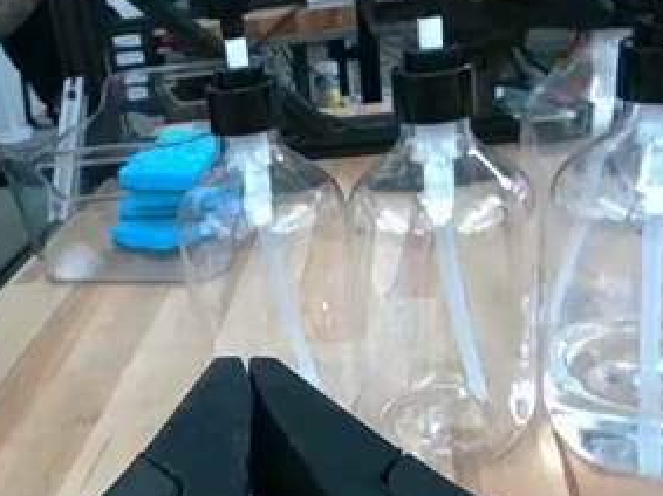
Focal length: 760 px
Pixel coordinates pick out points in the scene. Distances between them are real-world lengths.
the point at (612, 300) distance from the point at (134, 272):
32.8 cm
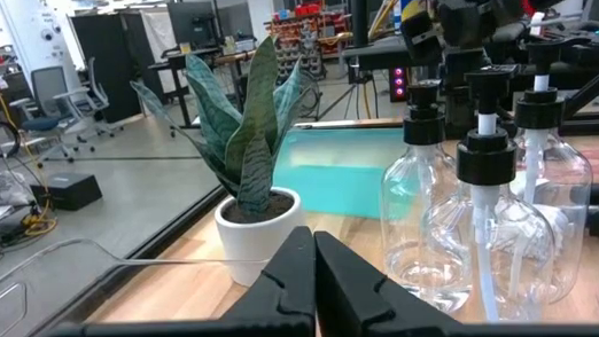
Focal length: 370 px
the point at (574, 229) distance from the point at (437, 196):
8.9 cm
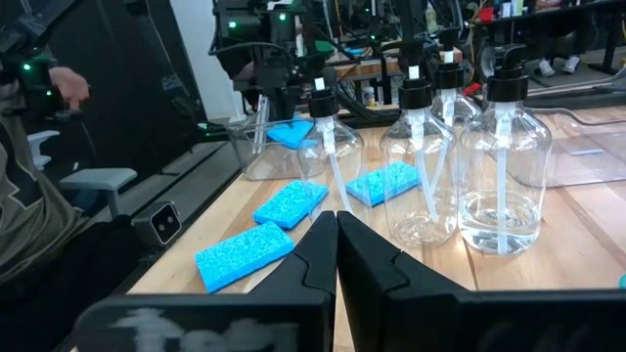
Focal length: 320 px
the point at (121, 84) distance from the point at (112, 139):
44.4 cm
